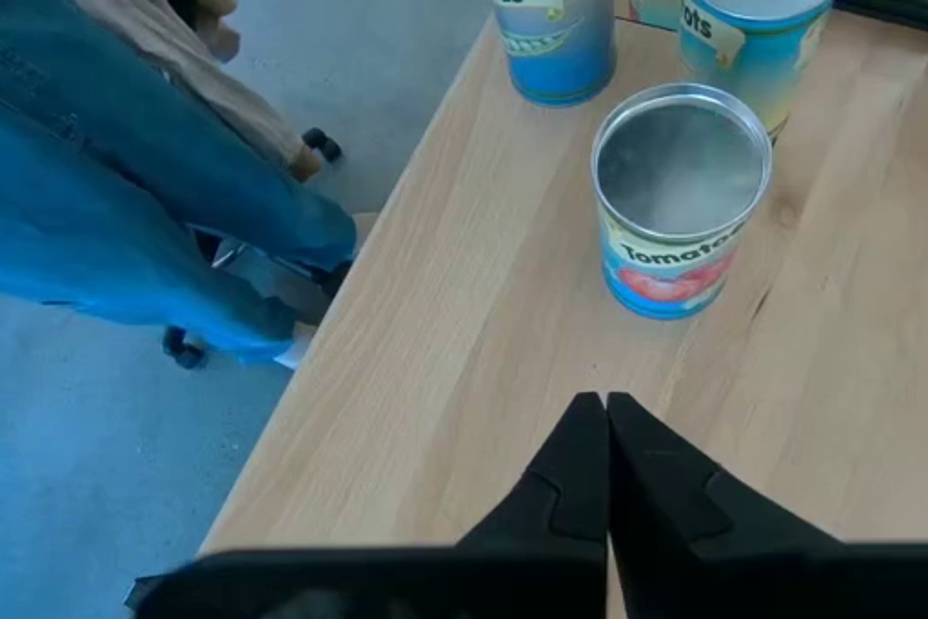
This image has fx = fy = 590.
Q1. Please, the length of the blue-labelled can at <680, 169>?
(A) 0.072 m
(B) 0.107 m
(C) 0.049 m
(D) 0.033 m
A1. B

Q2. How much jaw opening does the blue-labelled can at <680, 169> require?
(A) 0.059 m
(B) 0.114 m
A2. A

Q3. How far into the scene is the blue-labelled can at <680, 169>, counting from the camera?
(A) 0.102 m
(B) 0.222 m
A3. B

